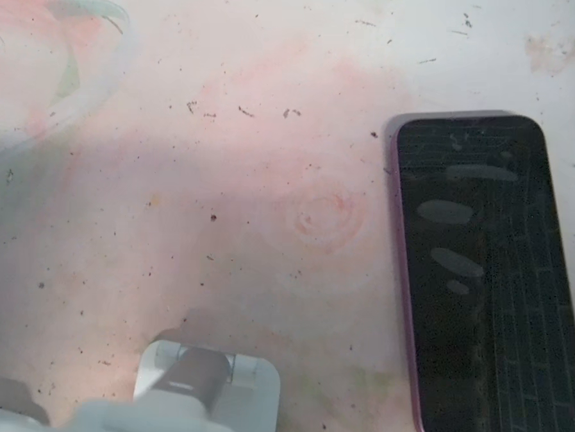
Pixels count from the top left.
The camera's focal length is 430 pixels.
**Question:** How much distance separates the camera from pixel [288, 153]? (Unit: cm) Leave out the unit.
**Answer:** 24.0

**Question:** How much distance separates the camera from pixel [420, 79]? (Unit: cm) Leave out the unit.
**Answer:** 26.0

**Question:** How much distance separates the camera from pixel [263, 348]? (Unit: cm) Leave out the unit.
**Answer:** 20.7

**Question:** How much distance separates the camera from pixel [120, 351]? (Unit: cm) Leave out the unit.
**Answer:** 20.0

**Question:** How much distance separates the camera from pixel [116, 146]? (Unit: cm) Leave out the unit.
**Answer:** 23.2

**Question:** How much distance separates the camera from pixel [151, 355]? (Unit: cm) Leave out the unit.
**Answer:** 19.5

